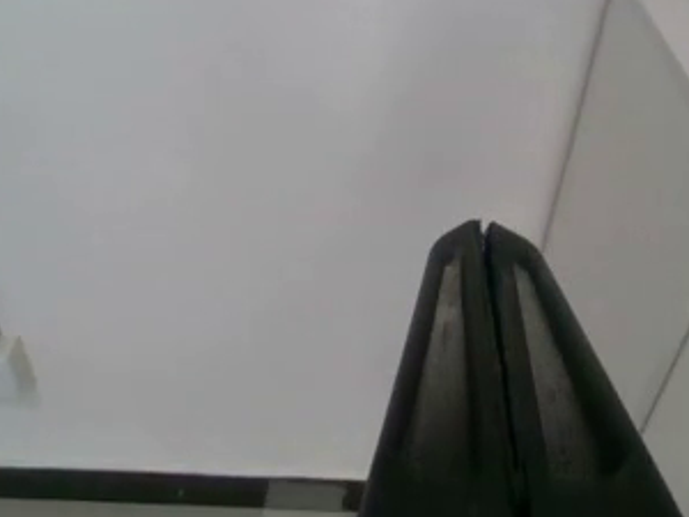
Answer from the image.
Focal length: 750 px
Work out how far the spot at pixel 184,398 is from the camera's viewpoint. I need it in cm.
Maybe 91.4 cm.

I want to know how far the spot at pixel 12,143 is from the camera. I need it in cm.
About 70.0 cm.

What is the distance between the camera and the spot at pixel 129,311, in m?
It's roughly 0.826 m from the lens.

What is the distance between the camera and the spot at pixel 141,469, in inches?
It's 39.7 in away.

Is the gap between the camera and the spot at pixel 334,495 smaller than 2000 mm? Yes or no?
Yes.

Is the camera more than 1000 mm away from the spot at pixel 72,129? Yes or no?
No.

